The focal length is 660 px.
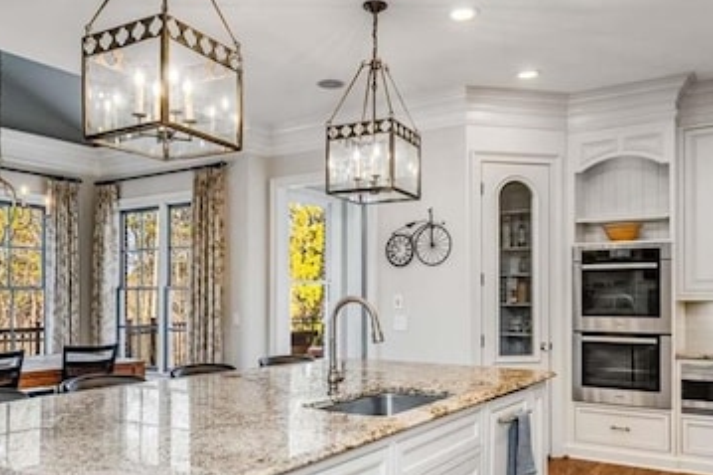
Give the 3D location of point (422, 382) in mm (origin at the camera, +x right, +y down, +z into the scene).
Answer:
(326, 722, 3192)

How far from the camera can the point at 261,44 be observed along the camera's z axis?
14.5 ft

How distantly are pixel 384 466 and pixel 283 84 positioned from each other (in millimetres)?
3712

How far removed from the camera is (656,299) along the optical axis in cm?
500

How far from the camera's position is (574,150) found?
547cm

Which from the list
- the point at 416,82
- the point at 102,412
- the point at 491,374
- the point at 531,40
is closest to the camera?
the point at 102,412

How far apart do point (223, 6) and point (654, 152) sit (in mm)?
3377

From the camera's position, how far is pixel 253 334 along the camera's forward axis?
6.28 meters

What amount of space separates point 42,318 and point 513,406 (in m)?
5.75

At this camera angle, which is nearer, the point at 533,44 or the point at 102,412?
the point at 102,412

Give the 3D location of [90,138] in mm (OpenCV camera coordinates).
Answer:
(-982, -360, 2478)

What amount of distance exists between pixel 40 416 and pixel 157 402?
44cm

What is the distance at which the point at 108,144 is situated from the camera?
251cm

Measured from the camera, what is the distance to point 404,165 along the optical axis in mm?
3621

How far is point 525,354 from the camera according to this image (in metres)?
5.33

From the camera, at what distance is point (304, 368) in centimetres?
371

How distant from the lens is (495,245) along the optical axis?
535 centimetres

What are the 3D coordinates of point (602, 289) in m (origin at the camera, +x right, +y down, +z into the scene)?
(1.99, 0.43, 5.26)

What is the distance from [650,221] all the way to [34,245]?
615 centimetres

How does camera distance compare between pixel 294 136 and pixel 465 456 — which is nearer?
pixel 465 456

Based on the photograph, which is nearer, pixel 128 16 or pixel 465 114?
pixel 128 16

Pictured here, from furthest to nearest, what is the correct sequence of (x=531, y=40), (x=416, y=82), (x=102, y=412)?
(x=416, y=82) → (x=531, y=40) → (x=102, y=412)

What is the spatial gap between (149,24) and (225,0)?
1.60m
